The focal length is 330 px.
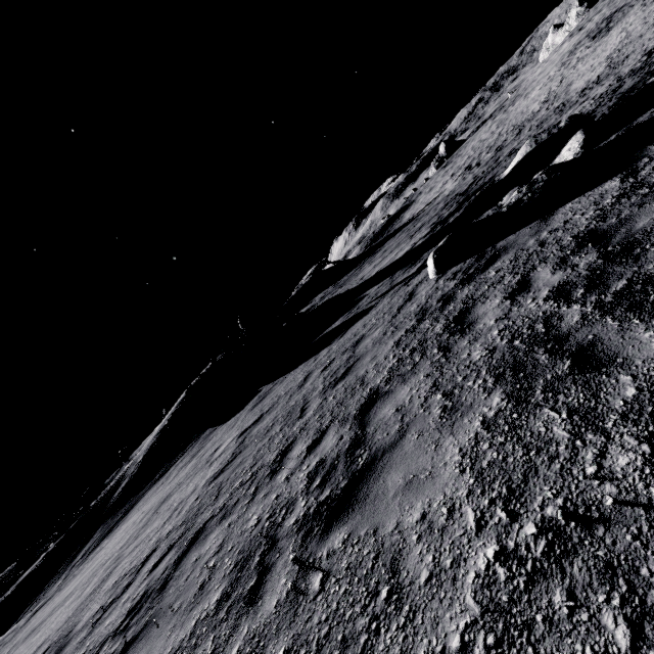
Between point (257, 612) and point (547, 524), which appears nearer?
point (547, 524)

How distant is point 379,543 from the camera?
2934mm

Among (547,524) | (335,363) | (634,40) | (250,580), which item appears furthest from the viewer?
(634,40)

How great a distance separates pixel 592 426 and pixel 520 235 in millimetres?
5936

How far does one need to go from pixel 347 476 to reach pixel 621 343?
125 inches

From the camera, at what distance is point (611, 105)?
1280cm

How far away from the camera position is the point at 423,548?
2.58 m

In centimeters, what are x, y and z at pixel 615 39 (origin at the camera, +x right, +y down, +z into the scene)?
(2596, -2587, 2941)

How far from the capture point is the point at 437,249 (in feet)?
30.2

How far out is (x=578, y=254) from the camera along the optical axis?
183 inches

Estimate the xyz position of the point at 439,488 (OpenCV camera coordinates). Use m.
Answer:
(1.02, 1.46, 2.94)

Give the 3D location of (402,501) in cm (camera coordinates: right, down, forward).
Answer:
(72, 168, 315)

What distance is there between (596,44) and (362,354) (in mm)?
51488

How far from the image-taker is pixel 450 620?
2041 mm

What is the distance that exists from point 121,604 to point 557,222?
36.0 ft

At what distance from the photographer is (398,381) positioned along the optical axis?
5379 mm

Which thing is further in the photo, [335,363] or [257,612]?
[335,363]

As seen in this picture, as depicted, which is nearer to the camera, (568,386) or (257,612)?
(568,386)

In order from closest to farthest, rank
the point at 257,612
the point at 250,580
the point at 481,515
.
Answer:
the point at 481,515, the point at 257,612, the point at 250,580

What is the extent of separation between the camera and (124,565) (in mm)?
8125

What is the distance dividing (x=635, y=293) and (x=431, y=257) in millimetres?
6134

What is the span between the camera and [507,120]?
2025 inches

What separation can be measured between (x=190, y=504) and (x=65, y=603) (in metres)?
5.84
